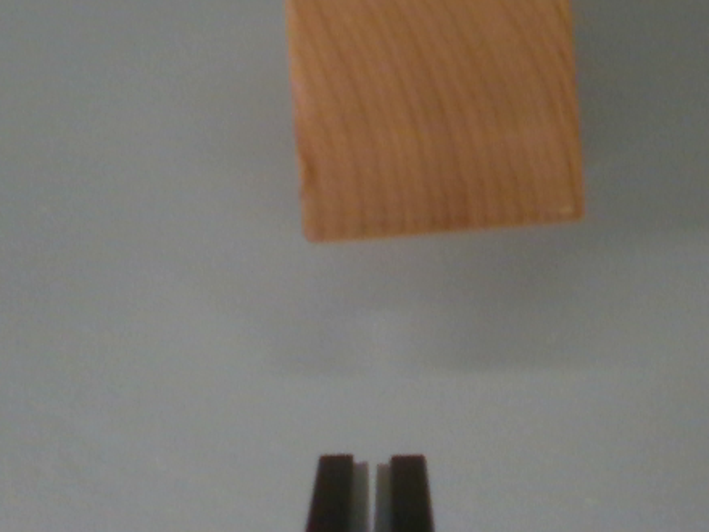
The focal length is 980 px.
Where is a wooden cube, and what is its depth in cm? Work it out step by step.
Pixel: (435, 76)
Opposite edges: (294, 104), (574, 82)
Size in pixels = √((574 − 294)² + (104 − 82)²) = 281 px
Physical size ≈ 4.4 cm
Depth = focal length × physical size ÷ size in pixels = 980 × 4.4 ÷ 281 = 15.3 cm
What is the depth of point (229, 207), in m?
0.198
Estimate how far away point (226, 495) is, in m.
0.200
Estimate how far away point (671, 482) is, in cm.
20.0
